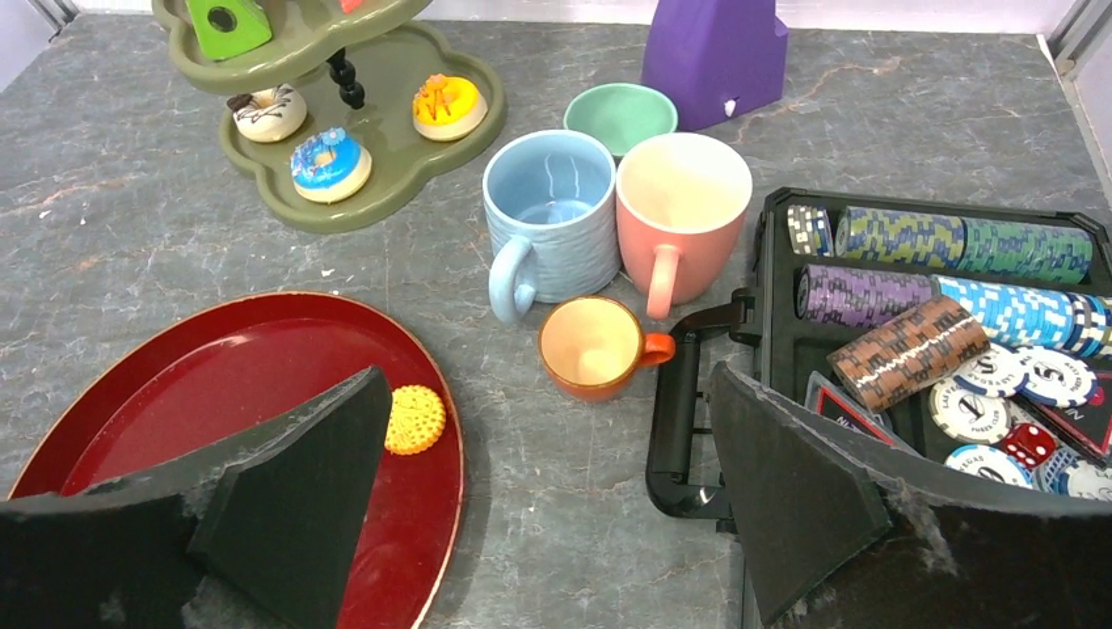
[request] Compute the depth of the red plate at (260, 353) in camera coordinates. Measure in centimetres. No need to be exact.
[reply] 43 centimetres
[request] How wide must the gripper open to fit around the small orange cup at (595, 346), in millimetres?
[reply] 65 millimetres
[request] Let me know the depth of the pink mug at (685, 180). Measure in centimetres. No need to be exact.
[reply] 37 centimetres
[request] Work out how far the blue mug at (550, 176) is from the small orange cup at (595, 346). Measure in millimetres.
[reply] 146 millimetres
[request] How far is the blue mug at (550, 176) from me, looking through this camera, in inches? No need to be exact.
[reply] 17 inches
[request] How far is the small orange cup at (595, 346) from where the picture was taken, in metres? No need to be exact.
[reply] 0.35 metres
